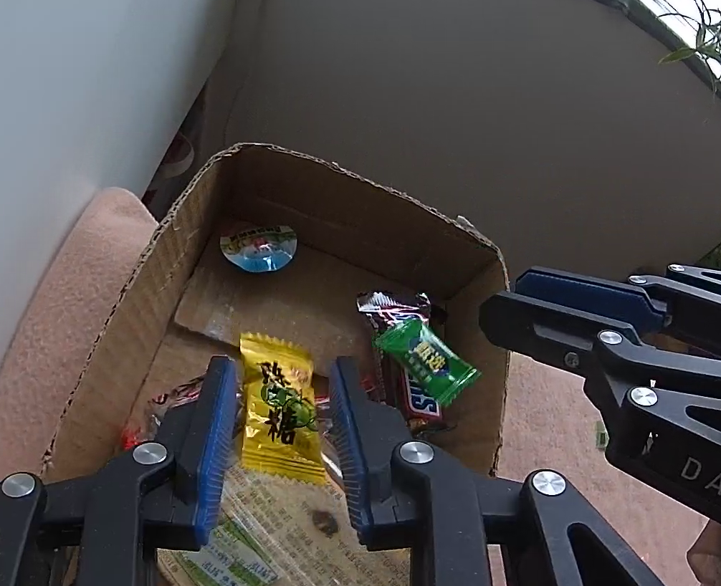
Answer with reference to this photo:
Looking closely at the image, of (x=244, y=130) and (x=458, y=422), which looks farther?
(x=244, y=130)

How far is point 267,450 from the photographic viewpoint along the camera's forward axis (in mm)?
112

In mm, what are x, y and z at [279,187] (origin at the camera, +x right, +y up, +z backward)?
(-44, 58, -235)

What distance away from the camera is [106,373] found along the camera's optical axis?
0.152 metres

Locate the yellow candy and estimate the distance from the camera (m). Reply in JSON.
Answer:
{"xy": [277, 404], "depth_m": 0.116}

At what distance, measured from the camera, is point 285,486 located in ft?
0.503

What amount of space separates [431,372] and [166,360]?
0.129 m

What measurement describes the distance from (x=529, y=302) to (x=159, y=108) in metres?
0.357

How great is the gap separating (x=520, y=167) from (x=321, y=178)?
57.1 cm

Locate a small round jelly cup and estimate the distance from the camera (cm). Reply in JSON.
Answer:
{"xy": [259, 246], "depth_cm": 22.7}

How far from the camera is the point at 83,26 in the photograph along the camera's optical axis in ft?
0.528

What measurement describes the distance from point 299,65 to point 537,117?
0.366 metres

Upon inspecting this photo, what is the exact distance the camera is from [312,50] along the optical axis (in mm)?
543

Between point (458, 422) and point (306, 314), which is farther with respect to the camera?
point (306, 314)

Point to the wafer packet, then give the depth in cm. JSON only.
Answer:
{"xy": [292, 583], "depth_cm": 13.0}

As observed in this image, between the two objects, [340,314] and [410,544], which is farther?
[340,314]

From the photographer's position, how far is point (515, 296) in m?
0.138

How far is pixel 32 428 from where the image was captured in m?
0.166

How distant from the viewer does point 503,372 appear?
20.8 cm

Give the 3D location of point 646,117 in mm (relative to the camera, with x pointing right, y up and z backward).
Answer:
(474, 260, -560)

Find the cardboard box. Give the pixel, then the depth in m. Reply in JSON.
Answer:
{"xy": [471, 246], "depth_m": 0.242}
